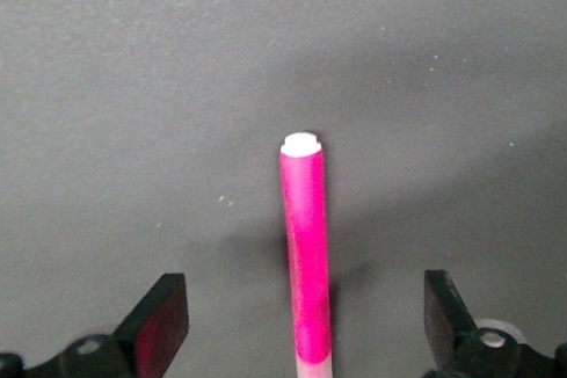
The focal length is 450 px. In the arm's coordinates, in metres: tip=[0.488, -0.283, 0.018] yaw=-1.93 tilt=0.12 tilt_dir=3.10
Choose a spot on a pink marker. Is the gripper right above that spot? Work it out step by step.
Pink marker: at (302, 155)
Going straight down, the gripper lands at: (308, 277)
Error right in the image ≈ 0.000 m
Error up in the image ≈ 0.052 m
Image right, in the arm's axes = (cos(yaw), sin(yaw)) = (cos(-1.93), sin(-1.93)) = (-0.352, -0.936)
Image up, in the arm's axes = (-sin(yaw), cos(yaw)) = (0.936, -0.352)
Move = error right × image right + error up × image up = 0.000 × (-0.352, -0.936) + 0.052 × (0.936, -0.352) = (0.049, -0.018) m
New position = tip + move = (0.488, -0.283) + (0.049, -0.018) = (0.537, -0.301) m
Length of the move = √(0.049² + (-0.018)²) = 0.052 m
Lined up (within 0.02 m)? 0.052 ≥ 0.02, so no
